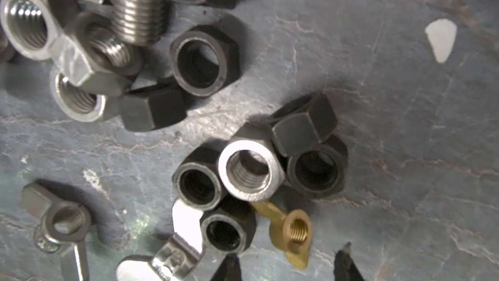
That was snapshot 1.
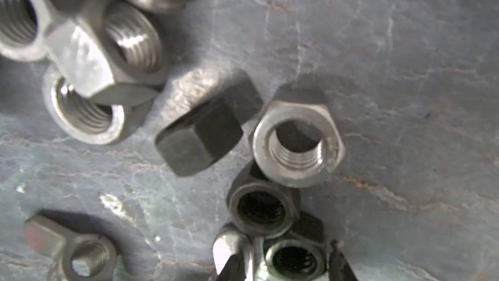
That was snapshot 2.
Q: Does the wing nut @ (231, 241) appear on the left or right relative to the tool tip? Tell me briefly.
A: The wing nut @ (231, 241)? left.
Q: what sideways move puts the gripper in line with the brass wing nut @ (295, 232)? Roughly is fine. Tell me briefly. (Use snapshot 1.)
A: For the brass wing nut @ (295, 232): 5 mm to the right.
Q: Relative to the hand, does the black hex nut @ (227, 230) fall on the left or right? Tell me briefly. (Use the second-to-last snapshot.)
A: Left!
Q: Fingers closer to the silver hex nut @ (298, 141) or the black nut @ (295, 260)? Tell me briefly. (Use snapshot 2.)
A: My pick is the black nut.
